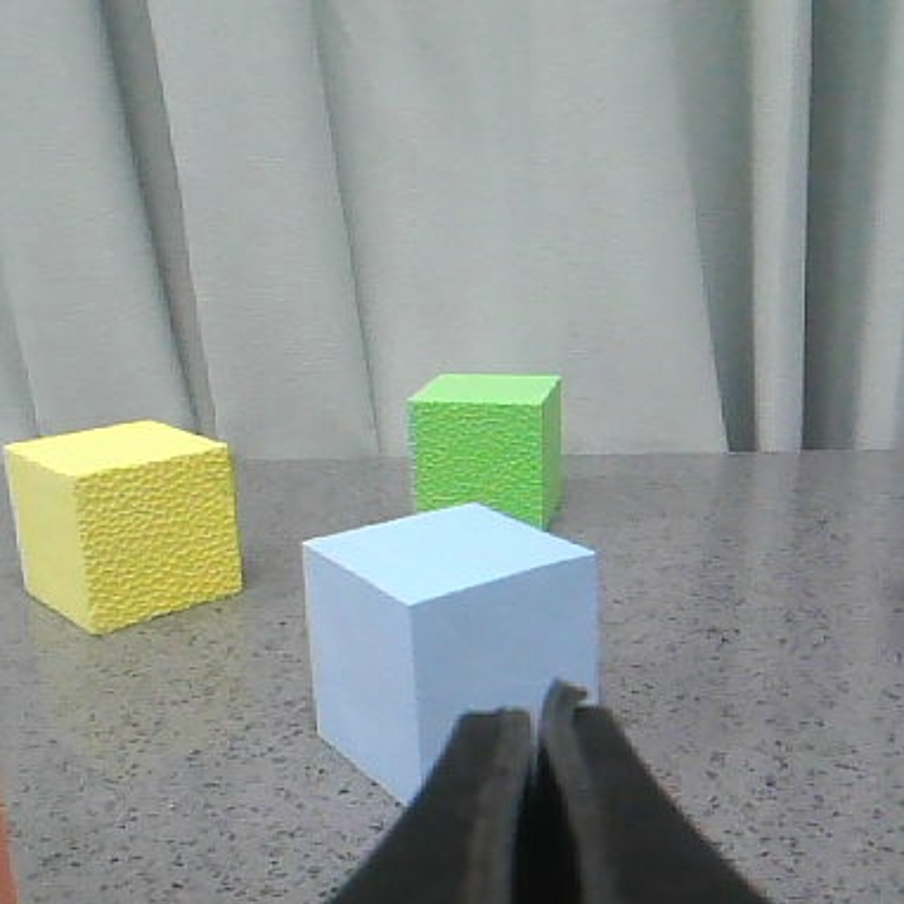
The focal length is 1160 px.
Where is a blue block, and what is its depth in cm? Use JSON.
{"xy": [448, 614], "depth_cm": 29.0}
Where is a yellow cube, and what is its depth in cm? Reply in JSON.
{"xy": [128, 538], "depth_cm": 41.9}
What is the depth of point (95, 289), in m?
0.619
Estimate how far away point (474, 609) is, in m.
0.295
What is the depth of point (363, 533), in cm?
33.5
